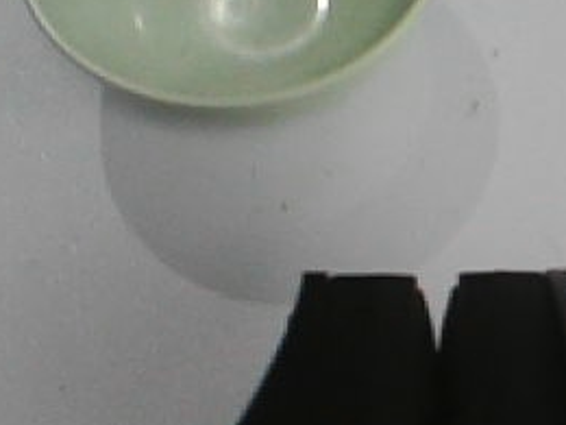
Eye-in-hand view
- far object pixel (564, 341) vs pixel (334, 99): Pixel (334, 99)
- far object pixel (534, 415) vs pixel (423, 131): Pixel (423, 131)
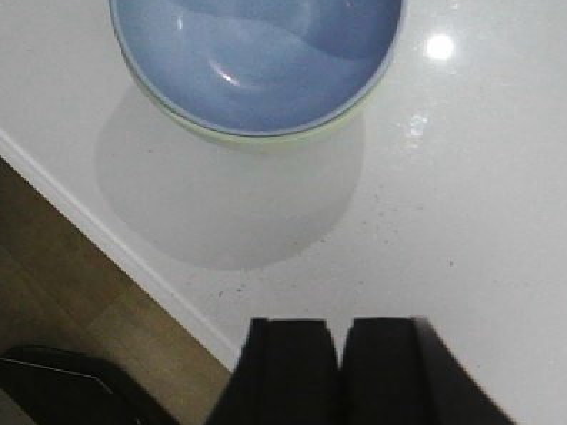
- far object pixel (513, 131) vs pixel (17, 341): Pixel (17, 341)
- far object pixel (377, 206) vs pixel (17, 310): Pixel (17, 310)
